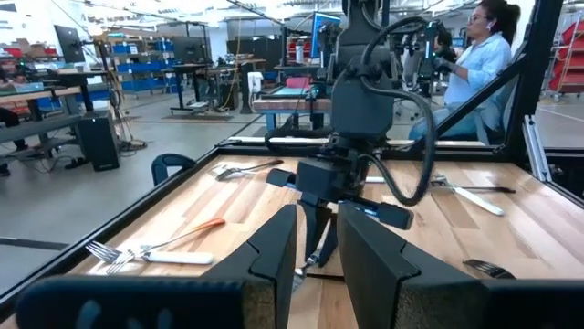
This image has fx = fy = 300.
Is it a move to the right to line the TCP up with the white handle at 202,259? Reply YES or NO.
NO.
Along the line the hand is pointing, how far ahead of the fingertips does the white handle at 202,259 lie?
8.7 inches.
